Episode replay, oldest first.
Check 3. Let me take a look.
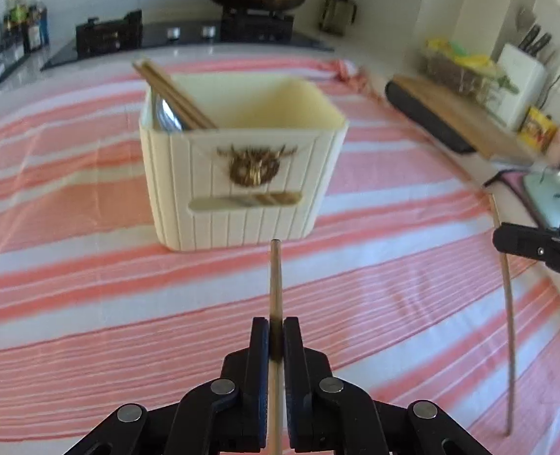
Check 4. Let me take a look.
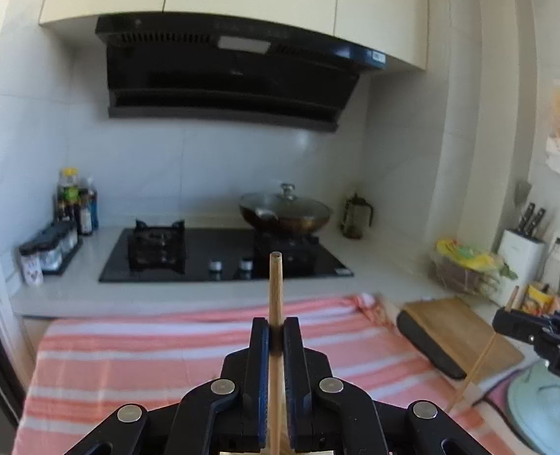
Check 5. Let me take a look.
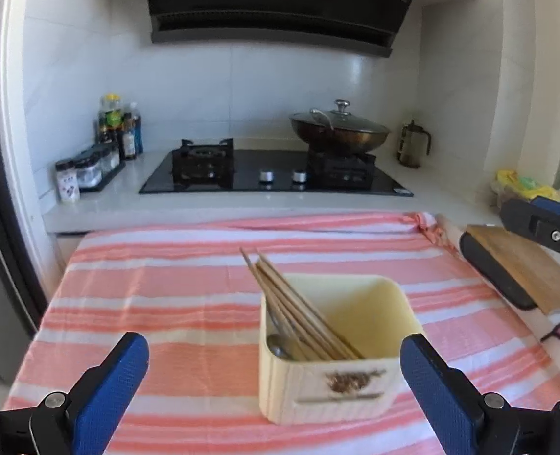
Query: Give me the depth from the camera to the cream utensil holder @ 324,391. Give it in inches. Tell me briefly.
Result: Close to 9.9 in.
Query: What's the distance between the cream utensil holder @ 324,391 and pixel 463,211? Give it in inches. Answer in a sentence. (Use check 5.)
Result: They're about 28.9 in apart.
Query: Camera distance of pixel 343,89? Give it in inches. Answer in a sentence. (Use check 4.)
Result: The camera is 40.7 in from pixel 343,89.
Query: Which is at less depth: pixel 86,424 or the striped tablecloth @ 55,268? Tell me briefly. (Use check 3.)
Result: Pixel 86,424.
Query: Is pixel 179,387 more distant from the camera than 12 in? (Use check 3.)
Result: nope
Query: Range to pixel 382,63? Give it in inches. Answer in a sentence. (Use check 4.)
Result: The depth is 33.4 in.
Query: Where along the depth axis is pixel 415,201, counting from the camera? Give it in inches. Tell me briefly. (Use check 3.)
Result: About 15.3 in.
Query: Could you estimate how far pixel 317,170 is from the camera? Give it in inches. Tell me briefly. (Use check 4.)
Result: Estimated at 51.2 in.
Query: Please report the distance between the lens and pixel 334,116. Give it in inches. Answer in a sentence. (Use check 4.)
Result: That's 45.0 in.
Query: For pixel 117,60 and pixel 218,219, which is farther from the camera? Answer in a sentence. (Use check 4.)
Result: That would be pixel 218,219.
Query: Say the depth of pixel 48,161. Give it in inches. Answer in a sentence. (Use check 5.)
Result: The depth is 23.4 in.
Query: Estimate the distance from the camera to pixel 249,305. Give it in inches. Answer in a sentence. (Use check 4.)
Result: It's roughly 28.0 in from the lens.
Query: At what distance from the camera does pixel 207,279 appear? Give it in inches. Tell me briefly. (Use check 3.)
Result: Roughly 10.0 in from the viewpoint.
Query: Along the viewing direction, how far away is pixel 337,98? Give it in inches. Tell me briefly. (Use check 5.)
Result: 44.2 in or so.
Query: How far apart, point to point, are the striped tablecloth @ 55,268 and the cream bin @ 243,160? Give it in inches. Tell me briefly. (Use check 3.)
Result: Straight line: 8.1 in.
